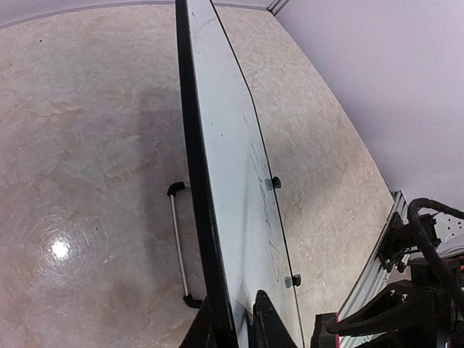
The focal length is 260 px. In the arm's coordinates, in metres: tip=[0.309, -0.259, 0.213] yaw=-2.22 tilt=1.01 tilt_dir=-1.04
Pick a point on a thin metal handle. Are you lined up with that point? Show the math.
Thin metal handle: at (177, 243)
Going straight down, the gripper lands at: (140, 290)
Gap right in the image ≈ 0.043 m
Gap up in the image ≈ 0.061 m
Image right, in the arm's axes = (cos(yaw), sin(yaw)) = (cos(-2.22), sin(-2.22)) = (-0.605, -0.797)
Image up, in the arm's axes = (-sin(yaw), cos(yaw)) = (0.797, -0.605)
Move = gap right × image right + gap up × image up = 0.043 × (-0.605, -0.797) + 0.061 × (0.797, -0.605) = (0.023, -0.071) m
Goal = tip + move = (0.309, -0.259) + (0.023, -0.071) = (0.332, -0.330) m
Length of the move = √(0.023² + (-0.071)²) = 0.075 m
Lined up (within 0.02 m)? 0.075 ≥ 0.02, so no
